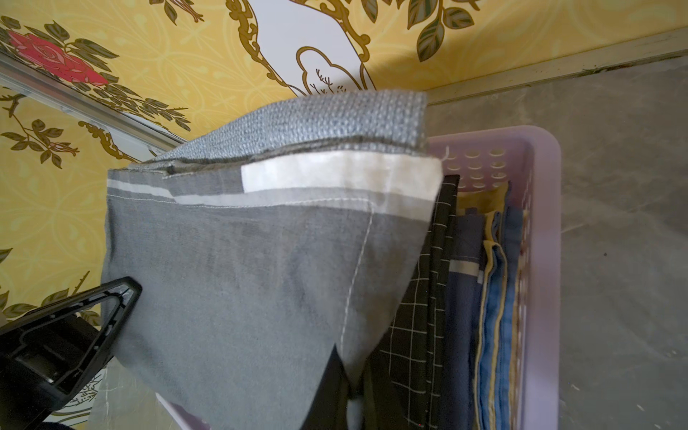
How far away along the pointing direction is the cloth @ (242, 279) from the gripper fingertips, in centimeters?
About 3.9 centimeters
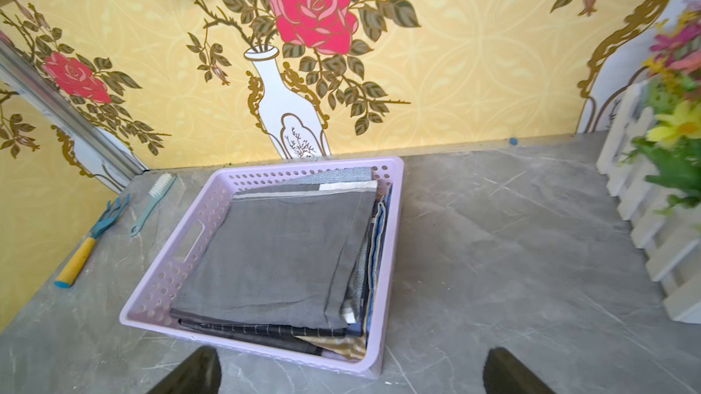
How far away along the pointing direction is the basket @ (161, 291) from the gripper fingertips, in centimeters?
About 24.2 centimeters
